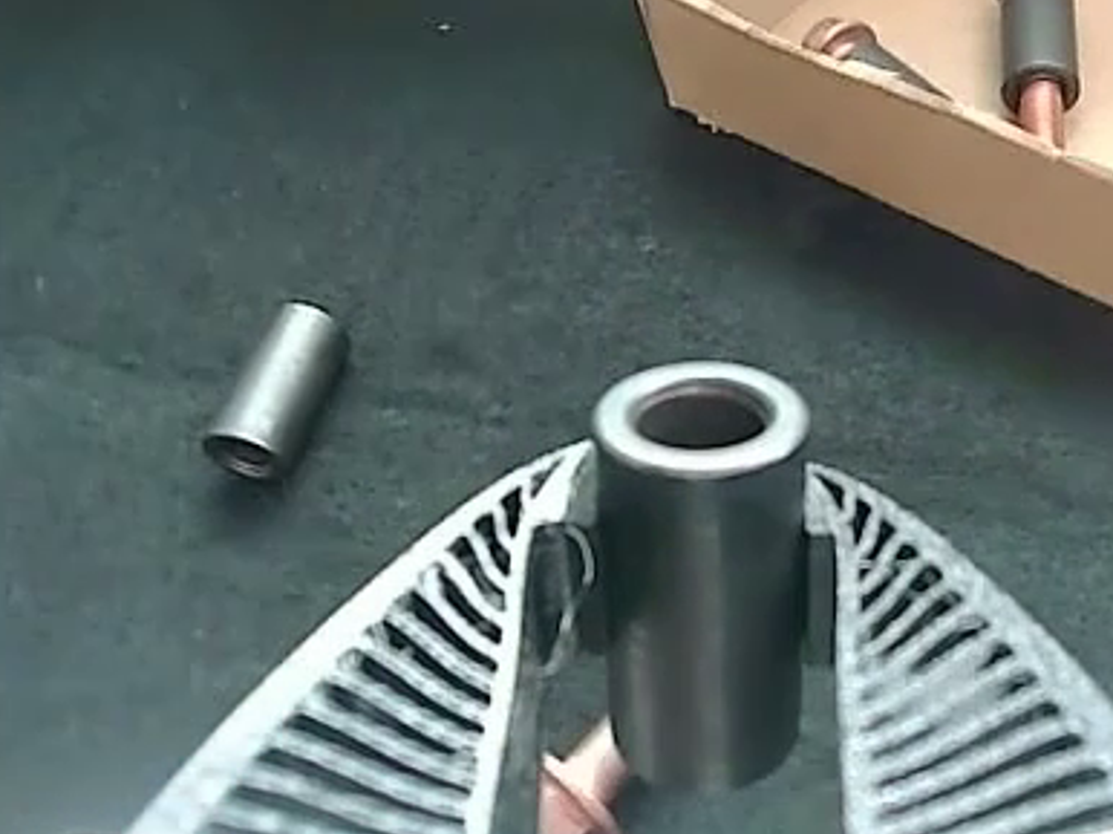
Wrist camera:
Question: What's the depth of the spare sleeve at x=278, y=388 in this frame? (Unit: millimetres)
Answer: ~295 millimeters.

Question: For my lab report, what is the width of the spare sleeve at x=278, y=388? (Unit: millimetres)
Answer: ~20 millimeters.

Question: Can you estimate how long the spare sleeve at x=278, y=388 is? (Unit: millimetres)
Answer: ~42 millimeters.

Question: Along the viewing direction, how far away is the dark sleeve at x=699, y=616? (Unit: millimetres)
Answer: ~118 millimeters.

Question: How far is the worktop from where the picture was taken? (Unit: millimetres)
Answer: ~439 millimeters.

